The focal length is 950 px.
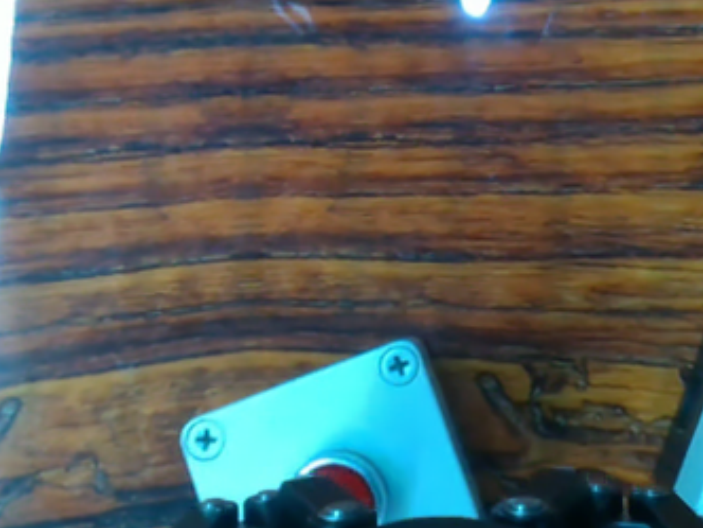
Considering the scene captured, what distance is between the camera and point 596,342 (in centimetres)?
36.1

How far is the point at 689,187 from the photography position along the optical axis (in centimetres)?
36.2

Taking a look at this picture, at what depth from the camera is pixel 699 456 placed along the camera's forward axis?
1.001 feet

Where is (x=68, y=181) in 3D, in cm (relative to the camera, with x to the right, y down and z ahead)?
(-11.0, -3.3, 38.8)

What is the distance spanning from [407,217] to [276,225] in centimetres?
5.1

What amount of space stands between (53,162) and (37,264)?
4.0 cm

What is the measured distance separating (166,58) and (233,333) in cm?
11.3

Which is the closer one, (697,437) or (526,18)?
(697,437)

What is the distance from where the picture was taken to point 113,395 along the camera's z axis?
1.243ft

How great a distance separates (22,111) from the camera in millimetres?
392

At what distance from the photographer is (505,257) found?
1.205 feet

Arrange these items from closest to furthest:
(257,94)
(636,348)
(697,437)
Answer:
(697,437) → (636,348) → (257,94)

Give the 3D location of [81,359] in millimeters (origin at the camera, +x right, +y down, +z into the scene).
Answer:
(-102, 36, 381)

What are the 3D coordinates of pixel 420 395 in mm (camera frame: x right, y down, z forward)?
(20, 39, 282)

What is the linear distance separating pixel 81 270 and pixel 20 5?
0.360 feet

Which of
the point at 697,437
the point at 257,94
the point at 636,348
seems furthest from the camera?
the point at 257,94

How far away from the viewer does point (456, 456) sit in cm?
28.0

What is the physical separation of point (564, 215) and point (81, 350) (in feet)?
0.633

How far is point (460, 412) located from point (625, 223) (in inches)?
3.82

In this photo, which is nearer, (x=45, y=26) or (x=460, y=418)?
(x=460, y=418)

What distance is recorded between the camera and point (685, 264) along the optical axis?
0.360 m

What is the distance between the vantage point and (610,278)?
0.363m

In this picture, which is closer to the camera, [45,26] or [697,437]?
[697,437]
